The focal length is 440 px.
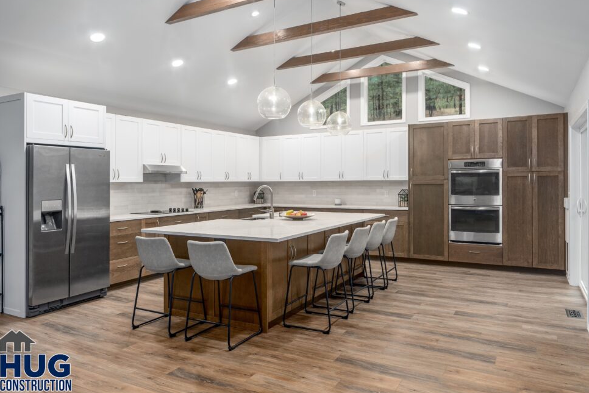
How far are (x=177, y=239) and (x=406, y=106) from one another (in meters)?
5.02

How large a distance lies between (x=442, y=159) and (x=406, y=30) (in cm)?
216

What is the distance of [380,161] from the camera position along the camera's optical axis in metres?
7.65

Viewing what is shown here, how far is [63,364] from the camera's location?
3.08m

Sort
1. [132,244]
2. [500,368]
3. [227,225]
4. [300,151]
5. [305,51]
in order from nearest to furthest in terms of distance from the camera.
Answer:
[500,368] → [227,225] → [132,244] → [305,51] → [300,151]

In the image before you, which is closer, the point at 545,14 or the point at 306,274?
the point at 545,14

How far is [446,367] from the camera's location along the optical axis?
9.99 feet

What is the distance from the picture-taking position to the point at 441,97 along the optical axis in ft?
24.3

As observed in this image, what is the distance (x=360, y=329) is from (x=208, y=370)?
4.79ft

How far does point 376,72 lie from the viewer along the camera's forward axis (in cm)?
731

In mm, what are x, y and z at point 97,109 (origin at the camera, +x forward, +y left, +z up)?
(4888, 2184, 968)

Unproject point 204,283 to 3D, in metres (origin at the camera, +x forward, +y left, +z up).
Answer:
(4.07, 0.83, -0.80)

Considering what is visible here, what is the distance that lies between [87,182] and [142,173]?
1532 millimetres

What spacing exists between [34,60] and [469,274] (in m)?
6.07

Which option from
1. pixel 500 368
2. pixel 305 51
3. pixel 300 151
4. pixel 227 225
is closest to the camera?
pixel 500 368

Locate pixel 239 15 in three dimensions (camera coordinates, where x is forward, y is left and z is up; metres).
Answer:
(5.47, 0.68, 2.24)

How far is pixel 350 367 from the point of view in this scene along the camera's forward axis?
3.04 meters

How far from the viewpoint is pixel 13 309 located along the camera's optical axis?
4318mm

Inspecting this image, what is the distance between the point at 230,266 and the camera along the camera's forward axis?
340 cm

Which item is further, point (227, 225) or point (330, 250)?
point (227, 225)

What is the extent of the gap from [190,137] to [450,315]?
15.5 feet

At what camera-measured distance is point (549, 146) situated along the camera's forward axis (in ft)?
20.4

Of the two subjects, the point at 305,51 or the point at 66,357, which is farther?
the point at 305,51
